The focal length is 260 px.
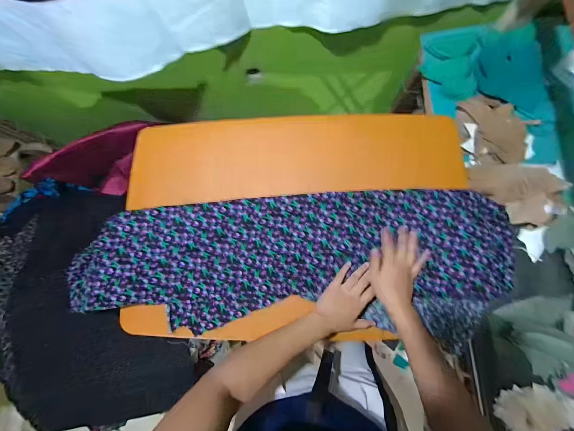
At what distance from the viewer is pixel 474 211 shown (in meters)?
0.53

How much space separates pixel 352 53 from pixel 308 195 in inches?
27.34

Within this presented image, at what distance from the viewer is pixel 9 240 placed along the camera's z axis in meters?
0.71

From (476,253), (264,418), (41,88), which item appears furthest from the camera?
(41,88)

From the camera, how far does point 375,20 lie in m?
0.72

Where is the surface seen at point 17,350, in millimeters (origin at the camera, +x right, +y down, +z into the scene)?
(-690, 345, 670)

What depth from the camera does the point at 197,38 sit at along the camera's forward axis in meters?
0.73

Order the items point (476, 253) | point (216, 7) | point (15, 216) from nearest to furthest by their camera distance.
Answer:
point (476, 253) < point (216, 7) < point (15, 216)

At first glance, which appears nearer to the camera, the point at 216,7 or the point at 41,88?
the point at 216,7

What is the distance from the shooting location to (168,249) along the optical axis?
0.54 meters

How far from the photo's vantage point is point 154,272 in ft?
1.74

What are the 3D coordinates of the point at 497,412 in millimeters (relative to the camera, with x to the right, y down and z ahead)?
(458, 428, 568)

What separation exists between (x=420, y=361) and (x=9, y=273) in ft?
3.23

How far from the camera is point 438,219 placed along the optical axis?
1.746 feet

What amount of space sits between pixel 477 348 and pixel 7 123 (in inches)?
73.17

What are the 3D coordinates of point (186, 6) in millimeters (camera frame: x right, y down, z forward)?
(-254, -525, 659)

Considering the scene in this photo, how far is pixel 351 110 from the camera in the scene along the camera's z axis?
46.52 inches

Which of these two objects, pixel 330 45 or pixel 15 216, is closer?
pixel 15 216

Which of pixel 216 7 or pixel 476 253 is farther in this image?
pixel 216 7

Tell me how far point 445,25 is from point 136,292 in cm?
108.1

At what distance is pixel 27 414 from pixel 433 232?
1126 mm

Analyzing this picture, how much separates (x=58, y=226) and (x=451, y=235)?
1.11 metres

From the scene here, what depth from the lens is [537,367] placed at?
0.57 m
